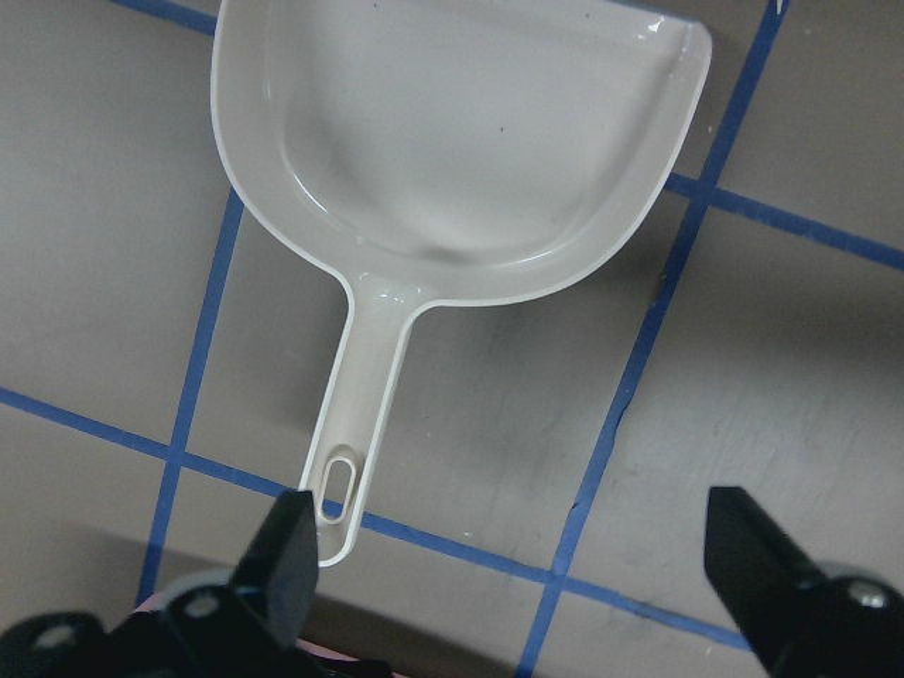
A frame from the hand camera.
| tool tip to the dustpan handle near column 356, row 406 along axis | 14.7 centimeters |
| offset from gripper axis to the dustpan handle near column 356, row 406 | left by 6.5 centimeters, then down by 2.4 centimeters |
